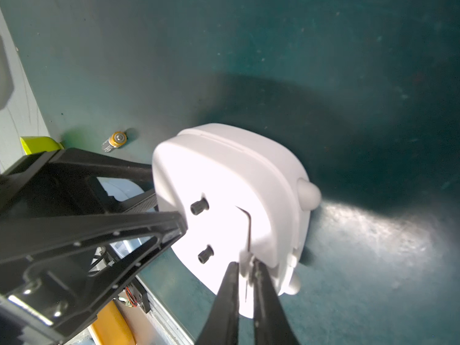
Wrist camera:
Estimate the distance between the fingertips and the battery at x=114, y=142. 21 cm.
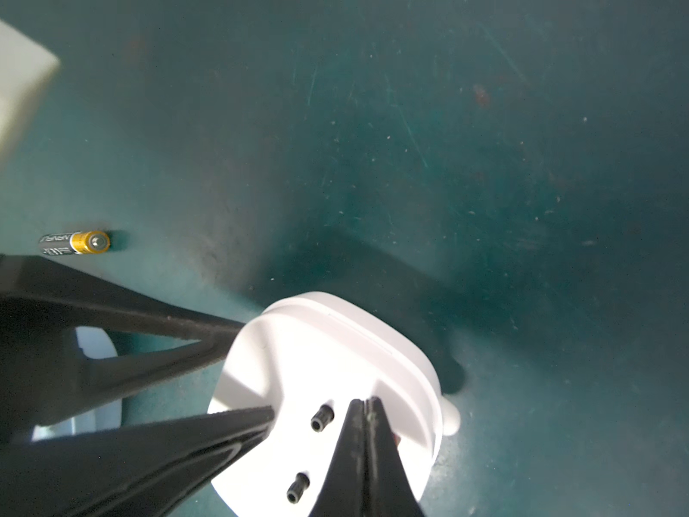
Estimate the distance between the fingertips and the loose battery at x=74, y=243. 22 cm.
